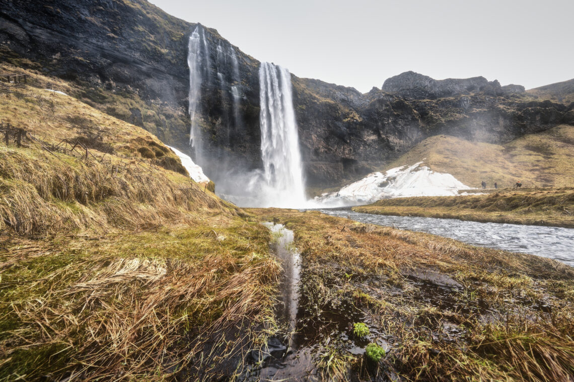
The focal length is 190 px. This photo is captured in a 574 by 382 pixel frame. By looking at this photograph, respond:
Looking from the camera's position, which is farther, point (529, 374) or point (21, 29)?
point (21, 29)

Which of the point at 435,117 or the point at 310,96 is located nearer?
the point at 310,96

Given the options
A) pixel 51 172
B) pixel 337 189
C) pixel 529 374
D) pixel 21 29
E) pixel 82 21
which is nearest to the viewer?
pixel 529 374

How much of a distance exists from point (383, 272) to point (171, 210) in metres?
7.47

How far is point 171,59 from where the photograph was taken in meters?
37.6

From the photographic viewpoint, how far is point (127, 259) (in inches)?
128

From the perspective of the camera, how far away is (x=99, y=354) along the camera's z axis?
68.0 inches

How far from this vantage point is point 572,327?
85.1 inches

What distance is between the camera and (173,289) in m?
2.83

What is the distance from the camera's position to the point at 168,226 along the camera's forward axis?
6.14m

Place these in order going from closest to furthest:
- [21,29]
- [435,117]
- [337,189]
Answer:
[21,29] < [337,189] < [435,117]

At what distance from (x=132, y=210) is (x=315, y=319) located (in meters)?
5.95

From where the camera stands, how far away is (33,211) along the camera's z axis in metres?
3.56

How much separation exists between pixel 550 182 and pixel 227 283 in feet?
217

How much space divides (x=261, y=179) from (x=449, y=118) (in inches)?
2945

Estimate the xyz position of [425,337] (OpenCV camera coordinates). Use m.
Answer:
(1.84, 1.94, 2.50)

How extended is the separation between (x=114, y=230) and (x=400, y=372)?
6.13 metres

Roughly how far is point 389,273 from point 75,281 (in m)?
5.84

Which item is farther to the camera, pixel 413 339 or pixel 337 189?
pixel 337 189

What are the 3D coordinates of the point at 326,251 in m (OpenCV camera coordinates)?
(1.34, 2.07, 6.50)

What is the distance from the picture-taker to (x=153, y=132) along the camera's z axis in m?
31.0

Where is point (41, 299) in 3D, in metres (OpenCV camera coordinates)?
(-2.68, 1.19, 2.06)

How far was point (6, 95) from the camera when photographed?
30.2 feet
